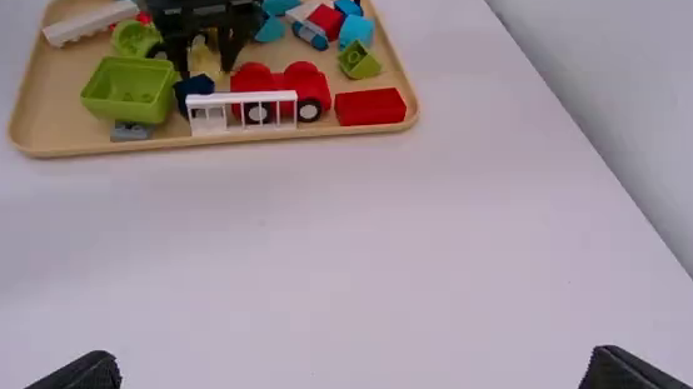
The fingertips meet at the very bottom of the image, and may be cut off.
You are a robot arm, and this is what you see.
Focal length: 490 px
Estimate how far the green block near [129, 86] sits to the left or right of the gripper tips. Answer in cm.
left 20.7 centimetres
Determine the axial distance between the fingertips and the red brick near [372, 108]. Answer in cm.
39.4 centimetres
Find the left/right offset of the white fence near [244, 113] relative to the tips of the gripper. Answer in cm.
left 10.0 centimetres
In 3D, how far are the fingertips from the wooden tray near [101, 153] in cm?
40.9 centimetres
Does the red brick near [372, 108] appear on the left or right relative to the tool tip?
right
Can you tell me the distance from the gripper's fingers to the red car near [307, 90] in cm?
39.7 centimetres
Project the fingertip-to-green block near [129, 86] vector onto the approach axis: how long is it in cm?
37.6 centimetres
